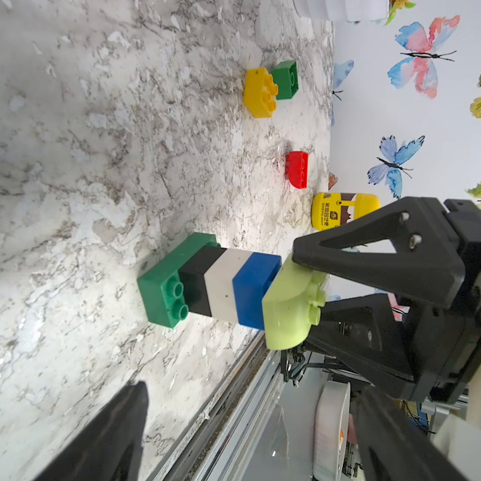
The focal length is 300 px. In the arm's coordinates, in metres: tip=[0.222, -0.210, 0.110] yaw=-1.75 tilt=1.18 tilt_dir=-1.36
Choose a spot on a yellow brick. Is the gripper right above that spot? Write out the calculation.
Yellow brick: at (260, 93)
Where the gripper would land: (50, 338)
Offset right in the image ≈ 0.187 m
Offset up in the image ≈ 0.149 m
Image right, in the arm's axes = (cos(yaw), sin(yaw)) = (cos(-1.75), sin(-1.75)) = (-0.178, -0.984)
Image up, in the arm's axes = (-sin(yaw), cos(yaw)) = (0.984, -0.178)
Move = offset right × image right + offset up × image up = 0.187 × (-0.178, -0.984) + 0.149 × (0.984, -0.178) = (0.113, -0.211) m
Target = tip + move = (0.222, -0.210) + (0.113, -0.211) = (0.335, -0.421) m
Length of the move = √(0.113² + (-0.211)²) = 0.239 m
Lined up (within 0.02 m)? 0.239 ≥ 0.02, so no
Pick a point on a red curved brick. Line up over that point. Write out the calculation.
Red curved brick: at (297, 170)
Where the gripper would land: (50, 338)
Offset right in the image ≈ 0.320 m
Offset up in the image ≈ 0.091 m
Image right, in the arm's axes = (cos(yaw), sin(yaw)) = (cos(-1.75), sin(-1.75)) = (-0.178, -0.984)
Image up, in the arm's axes = (-sin(yaw), cos(yaw)) = (0.984, -0.178)
Move = offset right × image right + offset up × image up = 0.320 × (-0.178, -0.984) + 0.091 × (0.984, -0.178) = (0.033, -0.331) m
Target = tip + move = (0.222, -0.210) + (0.033, -0.331) = (0.255, -0.541) m
Length of the move = √(0.033² + (-0.331)²) = 0.333 m
Lined up to begin with (within 0.02 m)? 0.333 ≥ 0.02, so no
